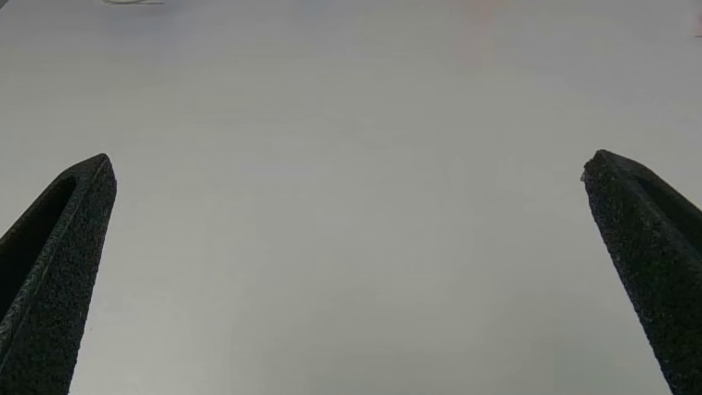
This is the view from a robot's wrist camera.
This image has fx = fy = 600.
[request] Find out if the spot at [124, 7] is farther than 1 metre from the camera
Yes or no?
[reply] No.
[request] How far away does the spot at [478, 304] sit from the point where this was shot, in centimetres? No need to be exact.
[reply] 27 centimetres.
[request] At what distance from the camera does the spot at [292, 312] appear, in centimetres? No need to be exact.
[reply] 26 centimetres.
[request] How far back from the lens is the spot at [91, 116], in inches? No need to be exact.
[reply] 14 inches.
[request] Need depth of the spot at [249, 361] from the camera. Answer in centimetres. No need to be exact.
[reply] 24 centimetres.
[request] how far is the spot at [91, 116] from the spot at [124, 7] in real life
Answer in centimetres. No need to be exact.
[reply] 16 centimetres.
